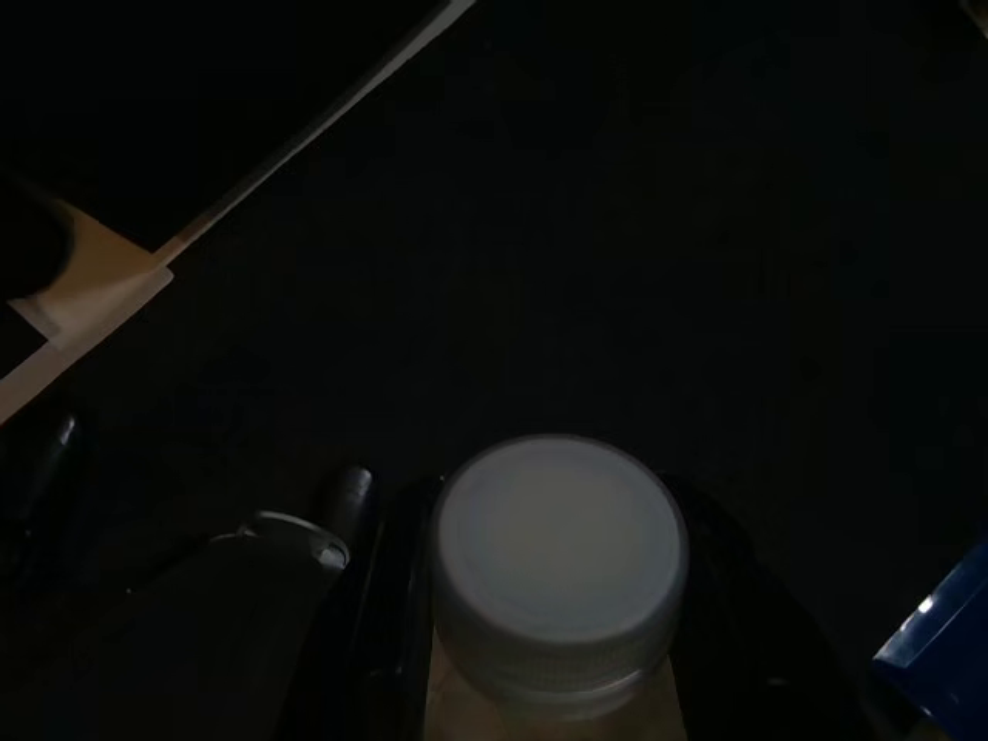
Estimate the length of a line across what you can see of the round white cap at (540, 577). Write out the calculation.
Actual size ≈ 3.1 cm
Opposite edges: (433, 577), (686, 577)
Size in pixels = 686 - 433 = 253 px
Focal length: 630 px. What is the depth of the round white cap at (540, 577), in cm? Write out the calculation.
Distance = focal length * actual size / size in pixels = 630 * 3.1 / 253 = 7.7 cm
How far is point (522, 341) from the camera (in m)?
0.575
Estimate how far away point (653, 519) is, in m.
0.081
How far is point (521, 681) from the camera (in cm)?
7.4
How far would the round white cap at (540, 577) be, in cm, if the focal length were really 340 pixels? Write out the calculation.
Distance = focal length * actual size / size in pixels = 340 * 3.1 / 253 = 4.2 cm
